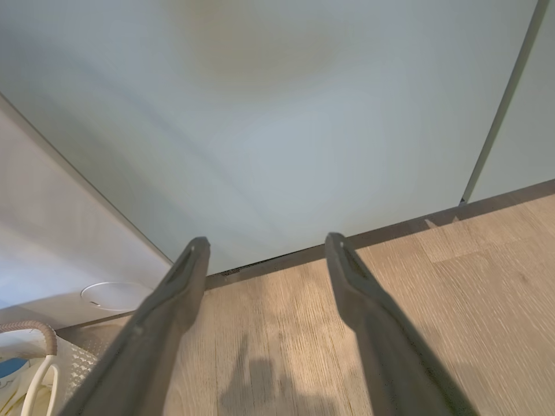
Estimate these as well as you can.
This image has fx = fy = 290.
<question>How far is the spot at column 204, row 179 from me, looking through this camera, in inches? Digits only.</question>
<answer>11.3</answer>
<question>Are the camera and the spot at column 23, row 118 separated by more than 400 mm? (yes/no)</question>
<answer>no</answer>
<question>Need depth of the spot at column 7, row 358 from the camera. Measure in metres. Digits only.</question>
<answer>0.423</answer>
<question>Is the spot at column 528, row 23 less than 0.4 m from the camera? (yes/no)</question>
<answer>yes</answer>
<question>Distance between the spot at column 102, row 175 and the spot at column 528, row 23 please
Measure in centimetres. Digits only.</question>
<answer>39.3</answer>
